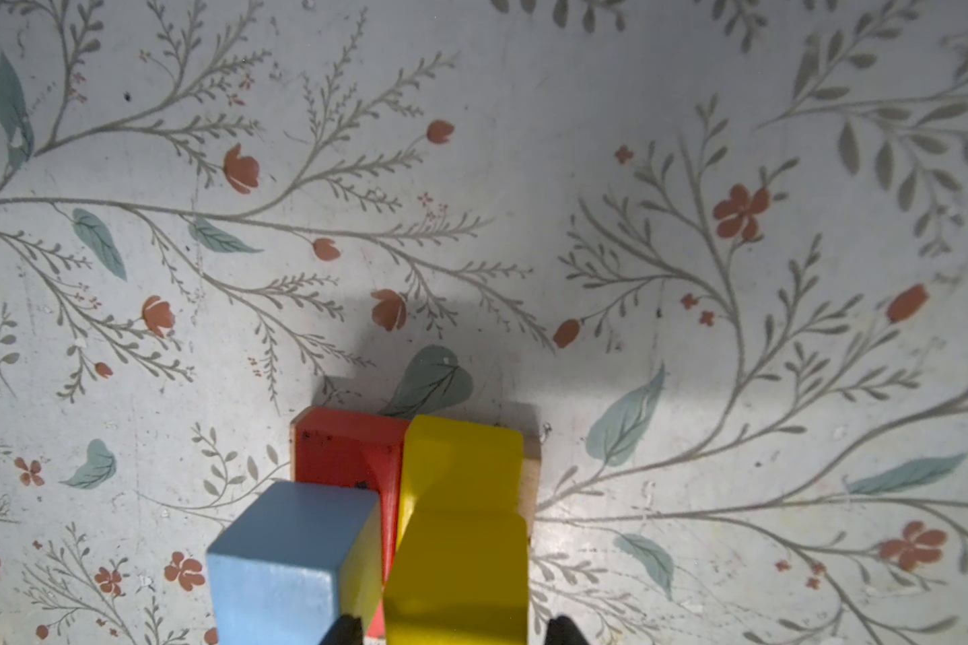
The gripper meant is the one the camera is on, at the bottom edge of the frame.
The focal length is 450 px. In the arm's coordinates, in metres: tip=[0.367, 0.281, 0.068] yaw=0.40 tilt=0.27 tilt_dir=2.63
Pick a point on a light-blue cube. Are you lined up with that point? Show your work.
Light-blue cube: at (280, 583)
Where the gripper would land: (449, 641)
Gap right in the picture ~ -0.035 m
Gap up in the picture ~ 0.010 m
Picture right, in the arm's axes = (cos(yaw), sin(yaw)) = (cos(0.40), sin(0.40)) = (0.921, 0.389)
Picture up, in the arm's axes = (-sin(yaw), cos(yaw)) = (-0.389, 0.921)
Move = gap right * picture right + gap up * picture up = -0.035 * (0.921, 0.389) + 0.010 * (-0.389, 0.921) = (-0.036, -0.004) m
Target = tip + move = (0.367, 0.281) + (-0.036, -0.004) = (0.331, 0.277) m
Distance to move = sqrt((-0.036)**2 + (-0.004)**2) = 0.036 m
Lined up (within 0.02 m)? 0.036 >= 0.02, so no
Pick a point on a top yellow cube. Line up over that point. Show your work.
Top yellow cube: at (458, 561)
Where the gripper would land: (449, 641)
Gap right in the picture ~ 0.001 m
Gap up in the picture ~ 0.012 m
Picture right, in the arm's axes = (cos(yaw), sin(yaw)) = (cos(0.40), sin(0.40)) = (0.921, 0.389)
Picture up, in the arm's axes = (-sin(yaw), cos(yaw)) = (-0.389, 0.921)
Move = gap right * picture right + gap up * picture up = 0.001 * (0.921, 0.389) + 0.012 * (-0.389, 0.921) = (-0.004, 0.011) m
Target = tip + move = (0.367, 0.281) + (-0.004, 0.011) = (0.363, 0.292) m
Distance to move = sqrt((-0.004)**2 + 0.011**2) = 0.012 m
Already lined up (within 0.02 m)? 0.012 < 0.02, so yes
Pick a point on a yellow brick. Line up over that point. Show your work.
Yellow brick: at (465, 457)
Where the gripper would land: (449, 641)
Gap right in the picture ~ 0.000 m
Gap up in the picture ~ 0.027 m
Picture right, in the arm's axes = (cos(yaw), sin(yaw)) = (cos(0.40), sin(0.40)) = (0.921, 0.389)
Picture up, in the arm's axes = (-sin(yaw), cos(yaw)) = (-0.389, 0.921)
Move = gap right * picture right + gap up * picture up = 0.000 * (0.921, 0.389) + 0.027 * (-0.389, 0.921) = (-0.011, 0.025) m
Target = tip + move = (0.367, 0.281) + (-0.011, 0.025) = (0.356, 0.306) m
Distance to move = sqrt((-0.011)**2 + 0.025**2) = 0.027 m
Already lined up (within 0.02 m)? 0.027 >= 0.02, so no
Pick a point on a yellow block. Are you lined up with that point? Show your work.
Yellow block: at (458, 619)
Where the gripper would land: (449, 641)
Gap right in the picture ~ 0.003 m
Gap up in the picture ~ 0.007 m
Picture right, in the arm's axes = (cos(yaw), sin(yaw)) = (cos(0.40), sin(0.40)) = (0.921, 0.389)
Picture up, in the arm's axes = (-sin(yaw), cos(yaw)) = (-0.389, 0.921)
Move = gap right * picture right + gap up * picture up = 0.003 * (0.921, 0.389) + 0.007 * (-0.389, 0.921) = (0.000, 0.008) m
Target = tip + move = (0.367, 0.281) + (0.000, 0.008) = (0.367, 0.289) m
Distance to move = sqrt(0.000**2 + 0.008**2) = 0.008 m
Lined up (within 0.02 m)? 0.008 < 0.02, so yes
